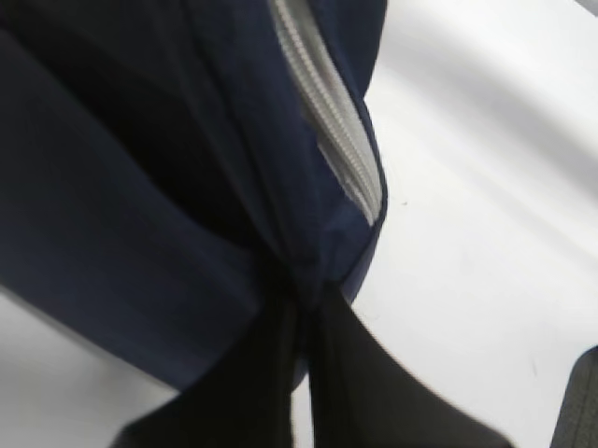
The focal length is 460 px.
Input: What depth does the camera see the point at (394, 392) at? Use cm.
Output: About 7.0 cm.
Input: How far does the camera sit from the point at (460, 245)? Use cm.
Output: About 31.1 cm.
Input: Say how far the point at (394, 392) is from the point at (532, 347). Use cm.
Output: About 26.1 cm.
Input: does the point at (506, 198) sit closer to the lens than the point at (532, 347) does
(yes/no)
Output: No.
